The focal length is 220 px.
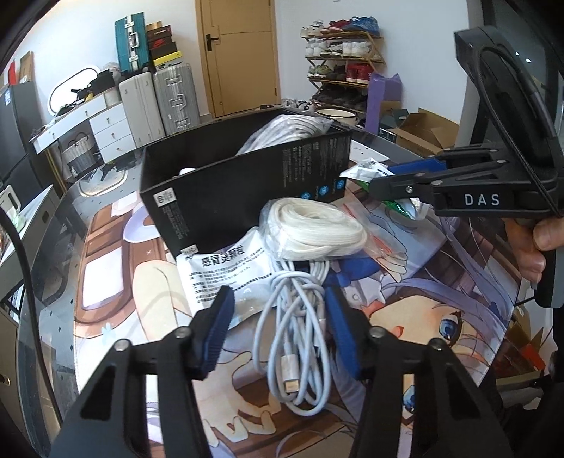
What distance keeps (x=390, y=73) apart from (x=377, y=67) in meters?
0.106

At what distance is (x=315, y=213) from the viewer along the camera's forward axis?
15.7cm

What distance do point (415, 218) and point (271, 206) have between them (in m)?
0.112

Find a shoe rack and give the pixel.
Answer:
(344, 49)

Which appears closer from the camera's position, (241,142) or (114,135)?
(241,142)

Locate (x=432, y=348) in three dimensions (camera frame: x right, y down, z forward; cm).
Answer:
(5.6, 4.3, 5.8)

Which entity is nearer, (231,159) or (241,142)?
(231,159)

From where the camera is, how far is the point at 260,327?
0.115m

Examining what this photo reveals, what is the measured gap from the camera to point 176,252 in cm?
15.4

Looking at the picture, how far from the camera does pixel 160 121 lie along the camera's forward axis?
1.493 m

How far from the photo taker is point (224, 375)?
0.344ft

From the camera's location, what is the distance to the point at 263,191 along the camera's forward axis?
0.164 m

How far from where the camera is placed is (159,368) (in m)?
0.052

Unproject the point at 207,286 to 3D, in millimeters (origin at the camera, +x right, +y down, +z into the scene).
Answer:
(-50, 36, 138)

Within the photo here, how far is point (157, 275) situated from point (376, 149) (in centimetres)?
35.7

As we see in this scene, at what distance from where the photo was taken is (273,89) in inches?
90.44

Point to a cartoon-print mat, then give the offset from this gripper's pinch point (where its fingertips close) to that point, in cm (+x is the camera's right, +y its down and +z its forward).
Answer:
(441, 282), offset (13.1, 0.4, 0.8)

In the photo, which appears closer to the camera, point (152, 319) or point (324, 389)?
point (324, 389)

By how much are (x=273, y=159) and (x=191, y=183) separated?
6.1cm
